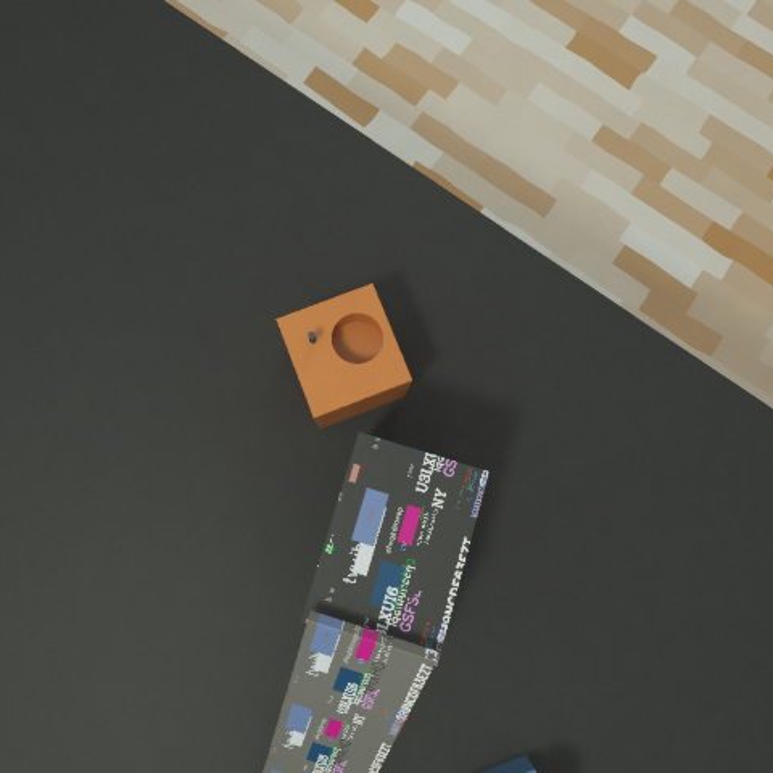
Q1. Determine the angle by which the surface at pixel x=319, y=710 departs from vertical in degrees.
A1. About 48 deg.

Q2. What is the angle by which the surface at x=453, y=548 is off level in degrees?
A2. About 0 deg.

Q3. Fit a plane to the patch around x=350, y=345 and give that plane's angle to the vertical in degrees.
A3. About 90 deg.

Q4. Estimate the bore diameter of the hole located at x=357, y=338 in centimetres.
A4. About 3.5 centimetres.

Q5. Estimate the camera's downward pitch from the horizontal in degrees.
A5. About 80 deg.

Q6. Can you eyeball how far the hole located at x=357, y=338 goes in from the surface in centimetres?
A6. About 2.1 centimetres.

